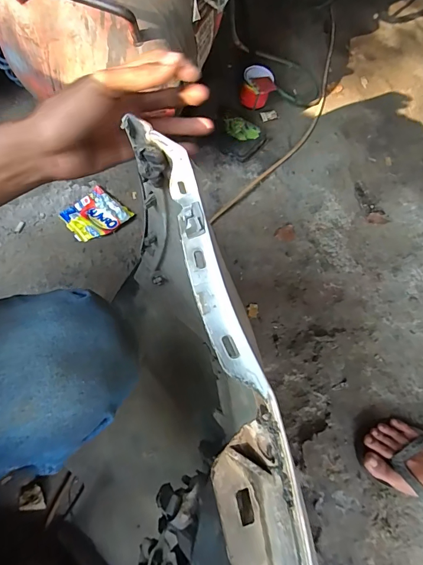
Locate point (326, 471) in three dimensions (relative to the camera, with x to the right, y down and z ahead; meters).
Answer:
(0.178, 0.290, 0.639)

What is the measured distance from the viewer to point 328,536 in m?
0.61

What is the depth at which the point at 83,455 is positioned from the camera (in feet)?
2.02

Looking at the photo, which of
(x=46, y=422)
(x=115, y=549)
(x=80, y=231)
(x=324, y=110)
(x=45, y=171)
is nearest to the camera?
(x=46, y=422)

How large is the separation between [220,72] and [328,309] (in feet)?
2.26

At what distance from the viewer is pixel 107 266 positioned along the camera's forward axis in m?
0.75

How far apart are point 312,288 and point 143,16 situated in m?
0.56

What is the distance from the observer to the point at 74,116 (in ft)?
0.90

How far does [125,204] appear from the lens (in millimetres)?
808

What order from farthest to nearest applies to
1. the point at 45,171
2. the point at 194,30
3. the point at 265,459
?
the point at 194,30 → the point at 45,171 → the point at 265,459

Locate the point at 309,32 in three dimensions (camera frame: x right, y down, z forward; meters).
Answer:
(0.280, -0.720, 1.006)

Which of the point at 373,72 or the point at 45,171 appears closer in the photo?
the point at 45,171

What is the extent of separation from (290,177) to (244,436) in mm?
735

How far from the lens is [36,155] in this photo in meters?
0.29

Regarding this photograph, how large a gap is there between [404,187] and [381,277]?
0.26 m

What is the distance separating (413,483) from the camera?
0.62 meters

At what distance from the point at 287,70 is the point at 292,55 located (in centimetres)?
5.1

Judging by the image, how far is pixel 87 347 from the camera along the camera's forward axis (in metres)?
0.26

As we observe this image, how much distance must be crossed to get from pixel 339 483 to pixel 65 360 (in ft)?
1.80

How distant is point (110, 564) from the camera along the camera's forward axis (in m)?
0.58

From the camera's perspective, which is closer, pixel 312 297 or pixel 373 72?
pixel 312 297

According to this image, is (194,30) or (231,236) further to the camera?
(231,236)

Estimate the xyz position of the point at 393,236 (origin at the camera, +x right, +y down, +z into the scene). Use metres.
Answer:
(0.402, -0.108, 0.844)
